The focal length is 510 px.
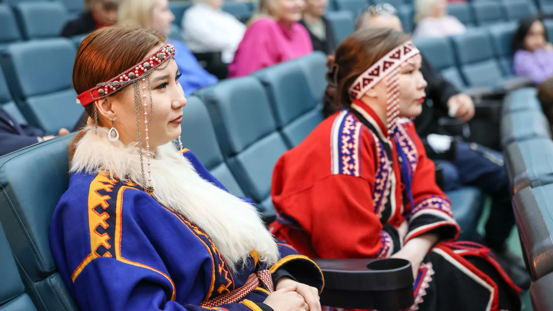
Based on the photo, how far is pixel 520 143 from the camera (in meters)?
1.66

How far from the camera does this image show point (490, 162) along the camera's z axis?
7.50ft

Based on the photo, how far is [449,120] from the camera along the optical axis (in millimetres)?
2686

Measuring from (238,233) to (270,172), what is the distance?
2.82ft

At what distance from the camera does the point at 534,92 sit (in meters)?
2.47

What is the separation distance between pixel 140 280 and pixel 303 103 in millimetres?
1504

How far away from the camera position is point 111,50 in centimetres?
94

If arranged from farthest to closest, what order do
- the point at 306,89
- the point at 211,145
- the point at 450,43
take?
the point at 450,43 → the point at 306,89 → the point at 211,145

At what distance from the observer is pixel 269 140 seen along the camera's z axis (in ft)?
6.40

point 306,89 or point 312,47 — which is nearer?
point 306,89

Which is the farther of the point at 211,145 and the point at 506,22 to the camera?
the point at 506,22

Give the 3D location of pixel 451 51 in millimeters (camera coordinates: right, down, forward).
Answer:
(1460, -869, 4234)

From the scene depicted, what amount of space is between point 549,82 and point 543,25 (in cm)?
286

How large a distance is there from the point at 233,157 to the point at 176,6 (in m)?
2.98

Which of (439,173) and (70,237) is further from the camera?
(439,173)

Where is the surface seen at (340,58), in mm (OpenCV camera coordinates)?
(188, -285, 1485)

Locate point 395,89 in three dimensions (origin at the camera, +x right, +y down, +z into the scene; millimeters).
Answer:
(331, -185, 1418)

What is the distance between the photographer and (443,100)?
8.36ft

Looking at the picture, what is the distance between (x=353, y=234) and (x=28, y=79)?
1.80 metres

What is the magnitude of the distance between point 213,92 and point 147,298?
0.92 meters

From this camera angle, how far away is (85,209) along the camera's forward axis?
34.0 inches

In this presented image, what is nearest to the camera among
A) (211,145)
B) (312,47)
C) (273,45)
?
(211,145)

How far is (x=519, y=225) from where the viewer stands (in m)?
1.16
